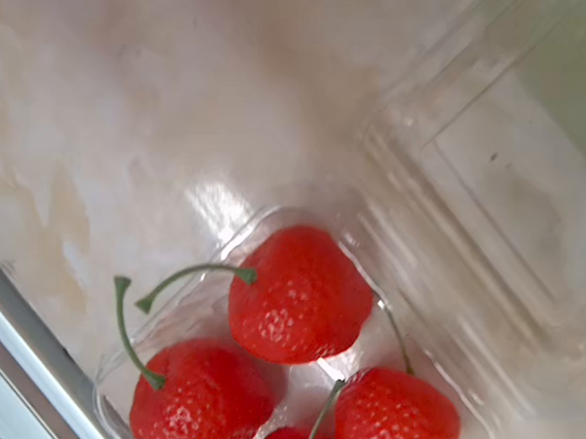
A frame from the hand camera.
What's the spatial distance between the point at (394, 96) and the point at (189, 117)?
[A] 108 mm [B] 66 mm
[B]
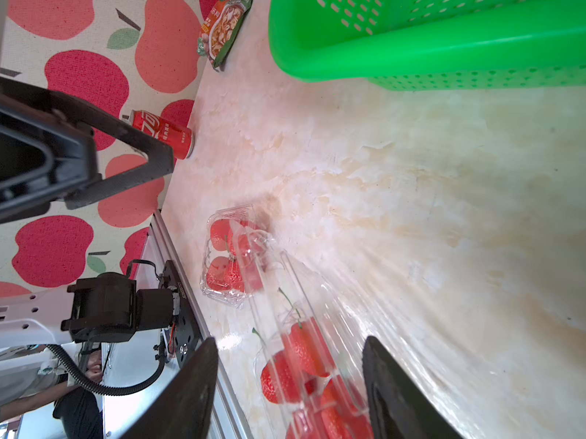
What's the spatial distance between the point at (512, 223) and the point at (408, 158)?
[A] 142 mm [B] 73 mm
[B]
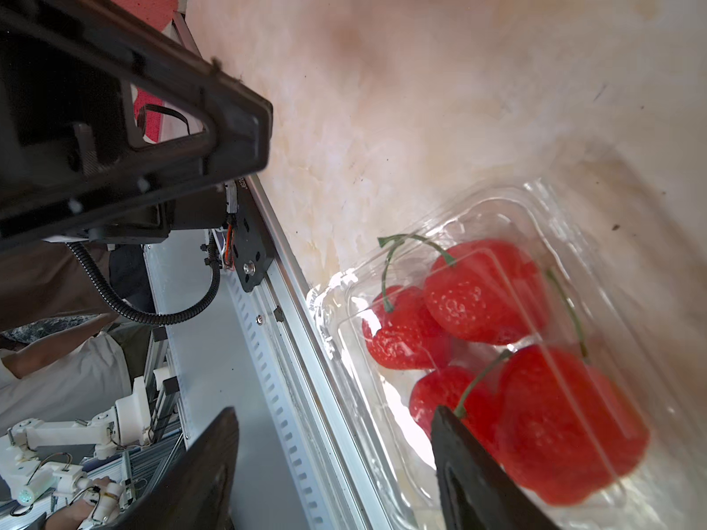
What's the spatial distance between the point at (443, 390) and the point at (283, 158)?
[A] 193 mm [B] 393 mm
[A]
